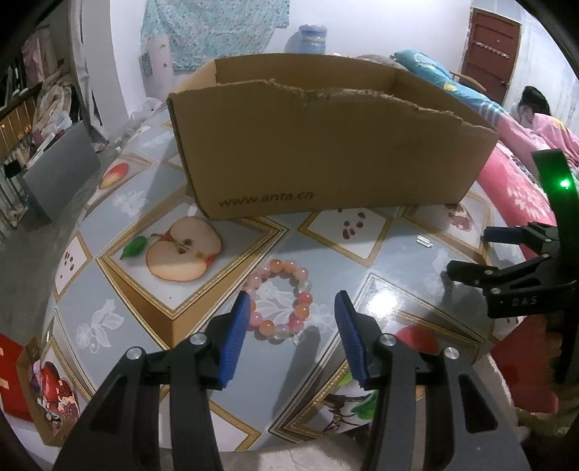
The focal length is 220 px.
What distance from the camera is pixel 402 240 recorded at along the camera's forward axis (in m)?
0.173

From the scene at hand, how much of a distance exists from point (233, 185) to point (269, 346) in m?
0.109

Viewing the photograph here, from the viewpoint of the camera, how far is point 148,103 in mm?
1229

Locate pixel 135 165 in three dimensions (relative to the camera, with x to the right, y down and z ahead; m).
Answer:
(-0.203, -0.104, 0.228)

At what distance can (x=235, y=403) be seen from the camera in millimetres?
101

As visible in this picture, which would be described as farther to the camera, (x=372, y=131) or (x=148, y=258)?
(x=148, y=258)

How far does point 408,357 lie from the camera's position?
5.9cm

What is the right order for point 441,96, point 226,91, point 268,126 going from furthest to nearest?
point 441,96
point 268,126
point 226,91

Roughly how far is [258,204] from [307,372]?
4.87 inches

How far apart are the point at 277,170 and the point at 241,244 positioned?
0.060 metres

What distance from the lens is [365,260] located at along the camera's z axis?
16.0 cm

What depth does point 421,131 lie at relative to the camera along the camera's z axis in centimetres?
12.6

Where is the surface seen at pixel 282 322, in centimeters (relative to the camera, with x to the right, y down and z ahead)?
(-0.5, 4.8, 13.2)

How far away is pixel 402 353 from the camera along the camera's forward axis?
0.200 ft

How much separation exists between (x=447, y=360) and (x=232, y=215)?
16.8cm

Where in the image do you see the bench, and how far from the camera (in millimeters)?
(380, 261), 161 millimeters

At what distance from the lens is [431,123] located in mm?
119

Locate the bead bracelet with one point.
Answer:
(280, 299)

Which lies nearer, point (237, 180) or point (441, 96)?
point (237, 180)

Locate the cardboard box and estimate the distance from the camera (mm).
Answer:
(325, 152), 137 mm
